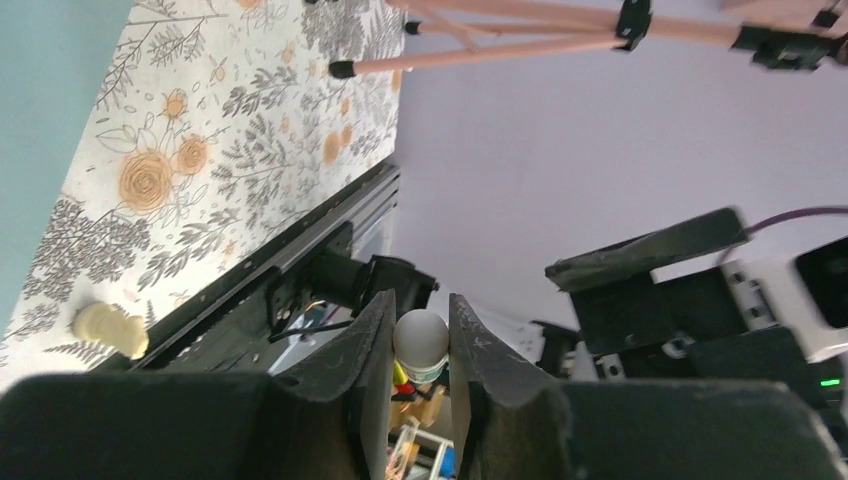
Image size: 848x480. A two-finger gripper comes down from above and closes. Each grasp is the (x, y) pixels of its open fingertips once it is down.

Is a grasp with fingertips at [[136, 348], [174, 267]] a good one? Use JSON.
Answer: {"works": false, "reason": "misses"}

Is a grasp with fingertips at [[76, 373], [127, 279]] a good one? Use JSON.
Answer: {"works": true}

